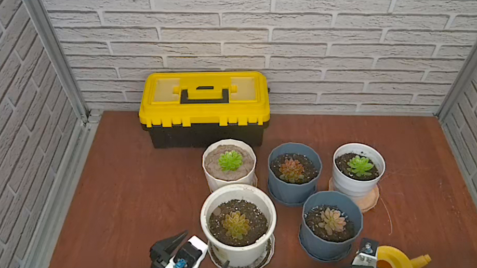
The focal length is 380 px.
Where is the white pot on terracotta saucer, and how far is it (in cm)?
(358, 168), 97.1 cm
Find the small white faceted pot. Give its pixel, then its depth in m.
(225, 162), 0.949 m
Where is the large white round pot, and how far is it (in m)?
(238, 220), 0.855 m
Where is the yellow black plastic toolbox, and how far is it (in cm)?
(192, 114), 101.8 cm
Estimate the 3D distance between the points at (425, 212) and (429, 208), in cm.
1.9
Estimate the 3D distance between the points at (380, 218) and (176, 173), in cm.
57.3
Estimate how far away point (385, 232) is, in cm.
97.4
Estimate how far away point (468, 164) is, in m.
1.141
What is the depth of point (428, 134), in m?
1.190
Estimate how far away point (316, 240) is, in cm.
82.5
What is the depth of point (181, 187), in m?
1.050
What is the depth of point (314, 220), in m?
0.905
